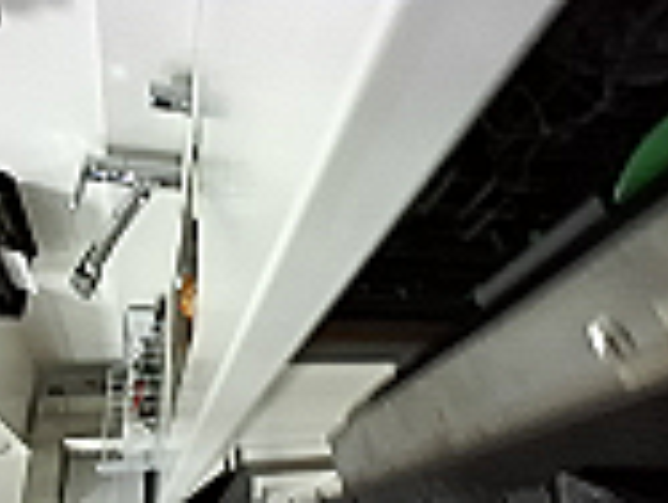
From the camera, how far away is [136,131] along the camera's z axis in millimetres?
922

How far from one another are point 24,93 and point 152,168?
241mm

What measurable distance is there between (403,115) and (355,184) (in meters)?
0.033

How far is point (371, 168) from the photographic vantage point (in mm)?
162

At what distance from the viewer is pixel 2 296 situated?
1.100 m

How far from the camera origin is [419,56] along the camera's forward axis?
128 millimetres

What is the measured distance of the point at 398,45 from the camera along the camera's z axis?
123 mm

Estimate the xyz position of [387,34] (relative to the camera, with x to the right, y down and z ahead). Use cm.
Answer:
(1.3, -5.4, 12.1)

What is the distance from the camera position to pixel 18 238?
1112 mm

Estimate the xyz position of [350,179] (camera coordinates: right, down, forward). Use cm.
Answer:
(0.6, -2.5, 16.5)

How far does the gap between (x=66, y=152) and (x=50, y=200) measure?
16.2 centimetres

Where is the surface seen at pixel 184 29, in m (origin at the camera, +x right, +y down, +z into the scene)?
(-0.238, -0.354, 0.772)

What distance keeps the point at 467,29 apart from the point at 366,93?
31mm

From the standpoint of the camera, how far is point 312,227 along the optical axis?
19.0cm

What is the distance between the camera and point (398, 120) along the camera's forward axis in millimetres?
146

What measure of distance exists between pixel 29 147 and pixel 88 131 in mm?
128

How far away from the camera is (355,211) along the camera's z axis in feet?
0.599

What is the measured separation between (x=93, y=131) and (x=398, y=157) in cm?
92.3
